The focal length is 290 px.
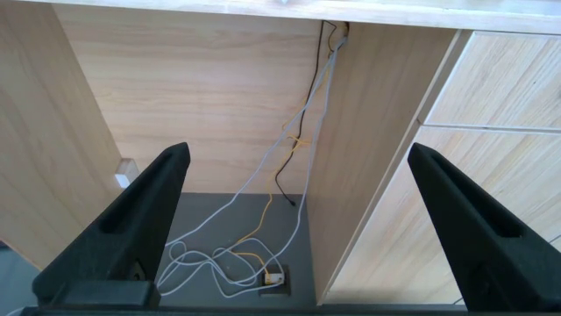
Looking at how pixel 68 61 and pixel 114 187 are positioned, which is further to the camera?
pixel 114 187

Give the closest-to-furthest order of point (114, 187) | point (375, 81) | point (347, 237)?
1. point (375, 81)
2. point (347, 237)
3. point (114, 187)

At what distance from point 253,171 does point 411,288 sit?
675mm

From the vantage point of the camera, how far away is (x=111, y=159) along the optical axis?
106.7cm

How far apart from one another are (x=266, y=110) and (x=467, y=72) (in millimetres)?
692

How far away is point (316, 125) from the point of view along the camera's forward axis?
1035 millimetres

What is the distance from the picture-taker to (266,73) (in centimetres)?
89.9

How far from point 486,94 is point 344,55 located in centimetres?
45.1

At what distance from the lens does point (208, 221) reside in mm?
1205

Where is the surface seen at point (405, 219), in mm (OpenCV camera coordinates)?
(252, 107, 603)

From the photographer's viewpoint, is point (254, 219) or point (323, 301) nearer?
point (323, 301)

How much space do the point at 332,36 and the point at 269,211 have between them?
2.348ft

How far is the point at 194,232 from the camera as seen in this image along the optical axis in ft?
3.859

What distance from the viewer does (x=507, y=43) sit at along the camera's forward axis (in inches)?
13.28

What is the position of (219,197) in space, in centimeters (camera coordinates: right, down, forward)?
(-25.3, 13.1, 128.1)

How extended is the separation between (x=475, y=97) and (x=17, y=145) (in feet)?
2.933

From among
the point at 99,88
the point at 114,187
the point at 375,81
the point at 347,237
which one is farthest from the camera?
the point at 114,187

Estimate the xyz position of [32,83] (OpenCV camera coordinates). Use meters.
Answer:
(-0.582, -0.196, 0.718)

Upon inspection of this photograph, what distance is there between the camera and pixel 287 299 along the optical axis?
104.5cm

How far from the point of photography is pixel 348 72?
0.743 metres

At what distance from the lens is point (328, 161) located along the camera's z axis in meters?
0.916

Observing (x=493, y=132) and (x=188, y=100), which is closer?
(x=493, y=132)

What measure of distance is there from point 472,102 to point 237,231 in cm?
95.6
